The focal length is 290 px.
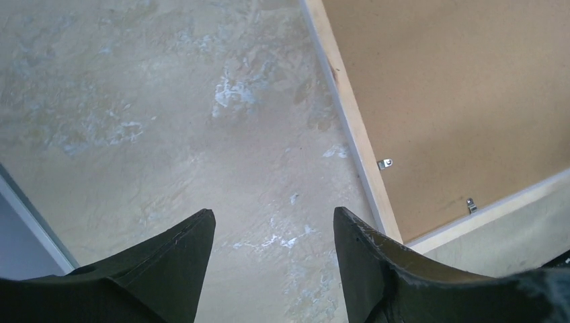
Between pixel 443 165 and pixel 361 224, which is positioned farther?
pixel 443 165

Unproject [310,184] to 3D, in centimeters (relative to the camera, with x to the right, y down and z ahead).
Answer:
(2.2, 2.0, 30.1)

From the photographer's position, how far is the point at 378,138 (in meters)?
0.30

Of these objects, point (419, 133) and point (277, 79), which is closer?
point (277, 79)

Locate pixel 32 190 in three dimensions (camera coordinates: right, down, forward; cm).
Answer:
(-23.7, 2.4, 26.3)

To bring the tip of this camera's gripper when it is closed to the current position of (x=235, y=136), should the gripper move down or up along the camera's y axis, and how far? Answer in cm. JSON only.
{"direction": "up", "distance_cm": 5.2}

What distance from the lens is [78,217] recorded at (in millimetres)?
273

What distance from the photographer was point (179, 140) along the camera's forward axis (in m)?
0.28

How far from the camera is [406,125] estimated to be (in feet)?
0.99

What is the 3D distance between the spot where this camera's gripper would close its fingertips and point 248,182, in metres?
0.15

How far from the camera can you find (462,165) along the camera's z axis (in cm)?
31.9

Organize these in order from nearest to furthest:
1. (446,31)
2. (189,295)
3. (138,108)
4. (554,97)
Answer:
1. (189,295)
2. (138,108)
3. (446,31)
4. (554,97)

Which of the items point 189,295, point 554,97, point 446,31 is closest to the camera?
point 189,295

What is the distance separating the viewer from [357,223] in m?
0.12

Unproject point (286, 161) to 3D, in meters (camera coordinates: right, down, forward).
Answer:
(-0.003, -0.003, 0.293)

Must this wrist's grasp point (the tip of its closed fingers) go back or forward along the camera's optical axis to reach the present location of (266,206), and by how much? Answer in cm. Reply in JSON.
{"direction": "forward", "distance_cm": 15.0}

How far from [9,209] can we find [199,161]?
0.582 ft

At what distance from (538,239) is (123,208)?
0.48 meters

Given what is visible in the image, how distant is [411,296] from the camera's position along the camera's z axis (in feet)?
0.20

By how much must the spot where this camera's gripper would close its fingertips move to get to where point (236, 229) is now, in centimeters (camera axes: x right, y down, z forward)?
(-4.7, 4.2, 14.9)

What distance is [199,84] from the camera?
26.9 centimetres

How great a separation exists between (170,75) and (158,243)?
213 mm

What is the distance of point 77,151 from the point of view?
0.863ft

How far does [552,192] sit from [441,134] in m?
0.17

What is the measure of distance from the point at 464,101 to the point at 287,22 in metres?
0.20

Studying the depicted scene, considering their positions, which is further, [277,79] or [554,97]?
[554,97]

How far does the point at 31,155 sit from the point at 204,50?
18.3 cm
